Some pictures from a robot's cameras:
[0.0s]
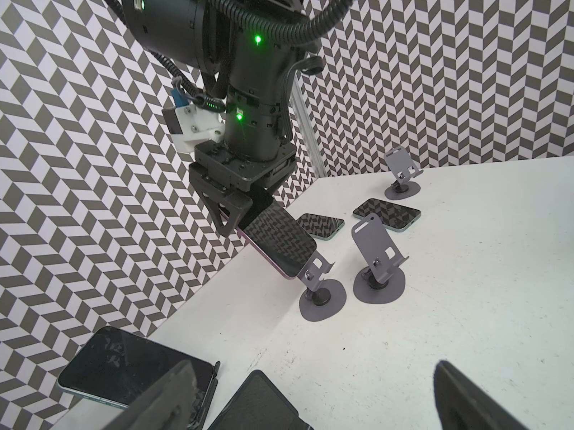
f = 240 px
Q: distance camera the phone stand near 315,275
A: I'd estimate 36.7 cm.
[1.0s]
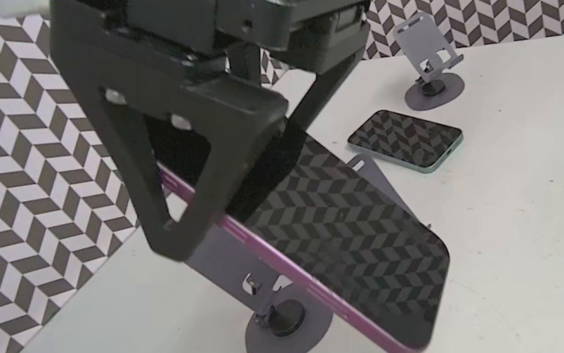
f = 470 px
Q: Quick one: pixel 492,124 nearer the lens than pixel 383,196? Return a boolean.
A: False
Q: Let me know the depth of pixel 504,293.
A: 34.4 cm or so.
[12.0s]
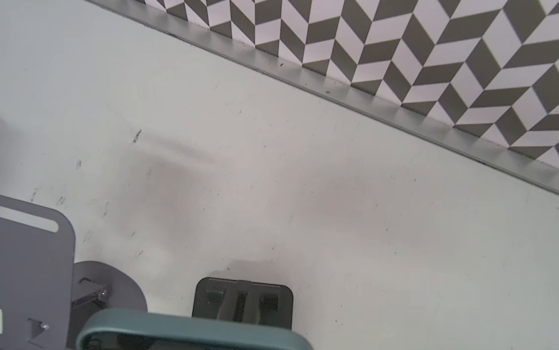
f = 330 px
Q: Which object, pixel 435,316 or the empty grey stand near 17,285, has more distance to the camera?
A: Pixel 435,316 is further.
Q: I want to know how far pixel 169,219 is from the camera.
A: Looks like 25.6 cm.
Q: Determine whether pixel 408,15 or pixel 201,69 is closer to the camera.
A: That's pixel 408,15.
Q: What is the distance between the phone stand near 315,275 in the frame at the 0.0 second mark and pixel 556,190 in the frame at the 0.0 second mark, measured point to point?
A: Looks like 44.5 cm.
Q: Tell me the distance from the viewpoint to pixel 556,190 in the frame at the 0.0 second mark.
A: About 38.1 cm.
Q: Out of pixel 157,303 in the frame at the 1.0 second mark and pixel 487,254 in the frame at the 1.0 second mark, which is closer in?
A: Pixel 487,254 in the frame at the 1.0 second mark is nearer the lens.
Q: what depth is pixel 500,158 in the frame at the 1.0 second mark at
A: About 45.4 cm.
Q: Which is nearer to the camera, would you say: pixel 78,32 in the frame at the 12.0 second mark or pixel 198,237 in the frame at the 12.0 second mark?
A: Pixel 198,237 in the frame at the 12.0 second mark sits closer.
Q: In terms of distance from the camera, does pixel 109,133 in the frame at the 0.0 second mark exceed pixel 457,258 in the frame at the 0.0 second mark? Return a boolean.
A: True
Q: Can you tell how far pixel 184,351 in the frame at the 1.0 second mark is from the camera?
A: It's about 48.2 cm away.
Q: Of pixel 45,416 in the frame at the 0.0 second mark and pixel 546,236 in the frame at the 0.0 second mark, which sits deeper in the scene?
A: The more distant is pixel 45,416 in the frame at the 0.0 second mark.
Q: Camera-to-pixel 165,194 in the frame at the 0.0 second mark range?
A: I'd say 57.2 cm.
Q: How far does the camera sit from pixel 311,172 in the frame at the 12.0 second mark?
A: It's about 28.6 cm away.
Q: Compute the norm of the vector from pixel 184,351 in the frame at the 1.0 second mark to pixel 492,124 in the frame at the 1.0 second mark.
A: Best guess: 38.7 cm.
